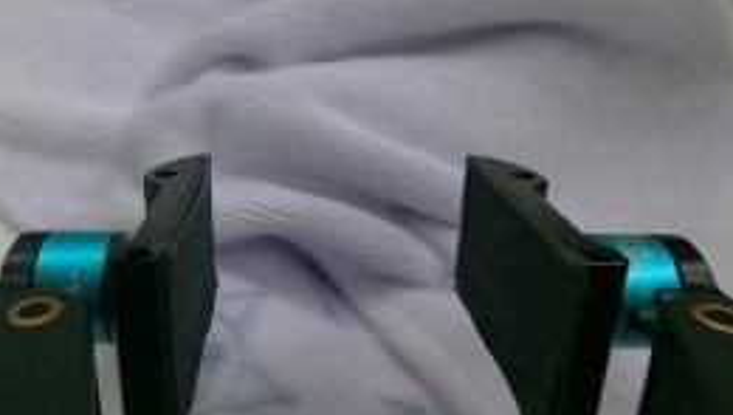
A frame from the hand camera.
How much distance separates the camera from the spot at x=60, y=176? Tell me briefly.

The depth of the spot at x=60, y=176 is 0.185 meters.

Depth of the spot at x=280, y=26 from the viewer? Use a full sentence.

The spot at x=280, y=26 has a depth from the camera of 0.192 meters.

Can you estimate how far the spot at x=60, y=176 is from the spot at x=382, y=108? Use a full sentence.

The segment joining the spot at x=382, y=108 and the spot at x=60, y=176 has a length of 0.104 meters.

